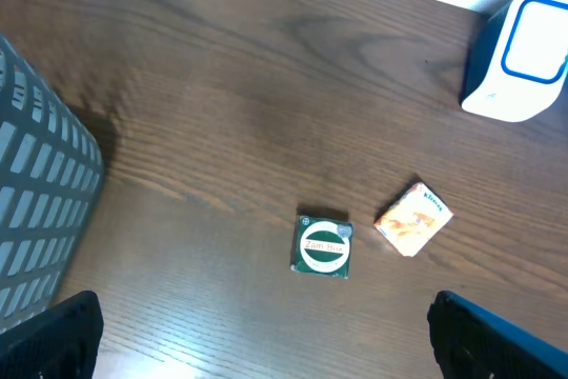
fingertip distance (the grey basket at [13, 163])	19.4 cm
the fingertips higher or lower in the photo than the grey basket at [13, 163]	lower
